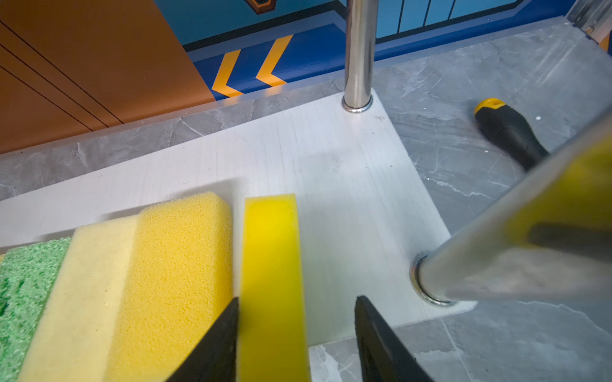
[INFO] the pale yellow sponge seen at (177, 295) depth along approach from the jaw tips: 3.5 cm
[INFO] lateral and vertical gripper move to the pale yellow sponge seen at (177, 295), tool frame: 7.8 cm left / 3.7 cm down
